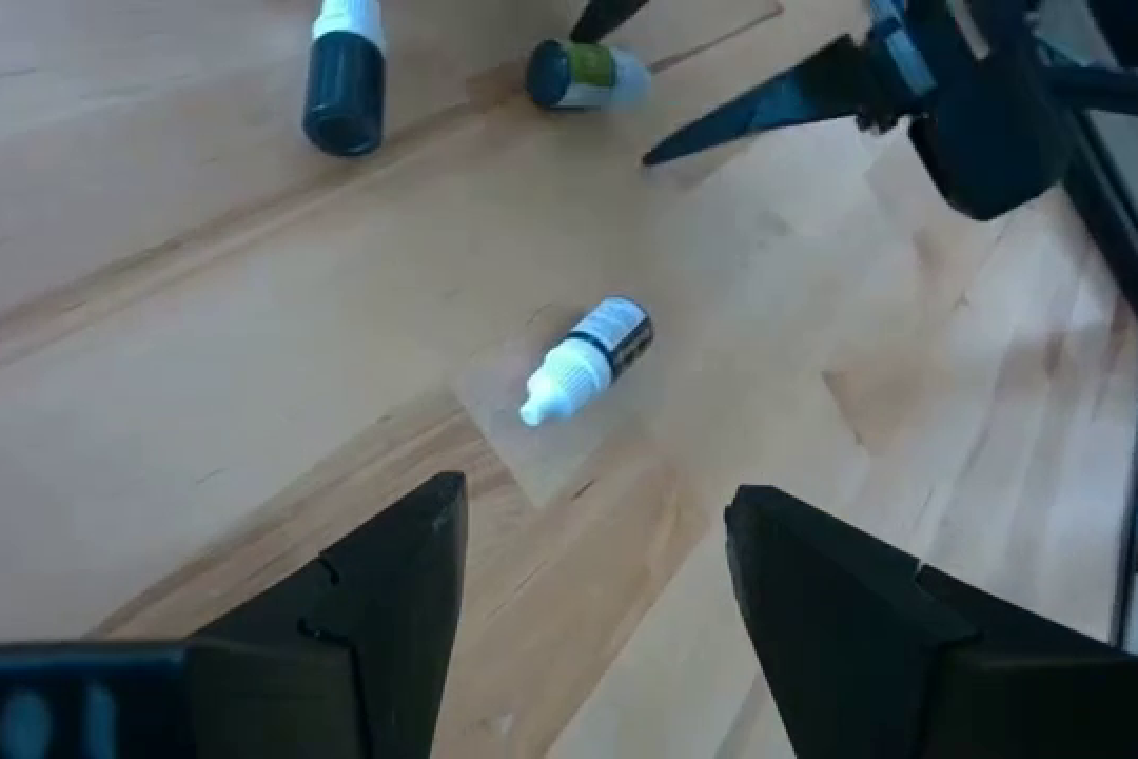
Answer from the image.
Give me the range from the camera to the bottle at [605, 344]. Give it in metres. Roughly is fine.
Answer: 0.19 metres
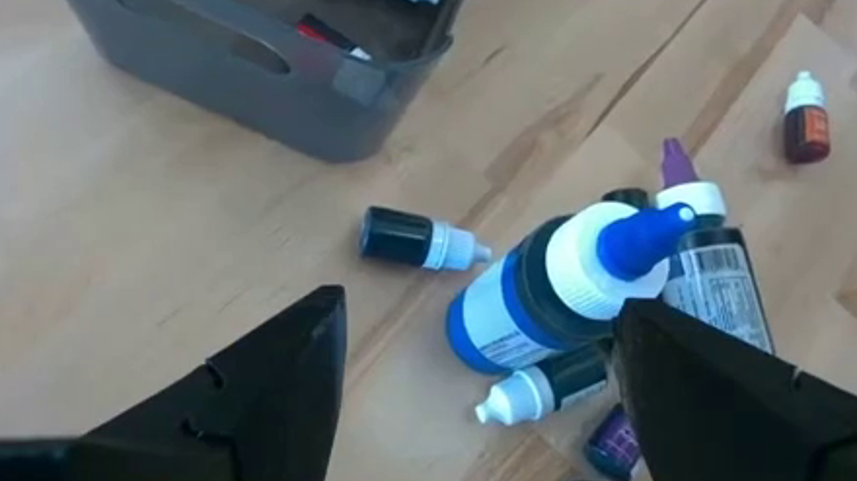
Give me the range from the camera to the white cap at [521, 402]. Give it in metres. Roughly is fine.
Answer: 0.22 metres
